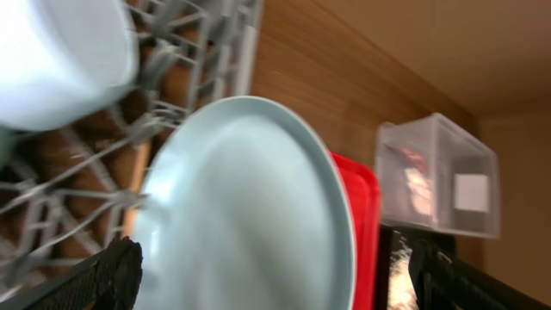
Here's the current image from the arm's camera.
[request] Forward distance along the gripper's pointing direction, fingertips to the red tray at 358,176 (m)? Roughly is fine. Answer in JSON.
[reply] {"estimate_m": 0.33}
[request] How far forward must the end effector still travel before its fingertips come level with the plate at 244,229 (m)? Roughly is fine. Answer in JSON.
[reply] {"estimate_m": 0.07}
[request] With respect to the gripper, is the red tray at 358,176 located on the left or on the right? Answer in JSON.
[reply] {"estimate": "right"}
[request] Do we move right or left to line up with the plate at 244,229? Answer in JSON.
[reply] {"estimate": "left"}
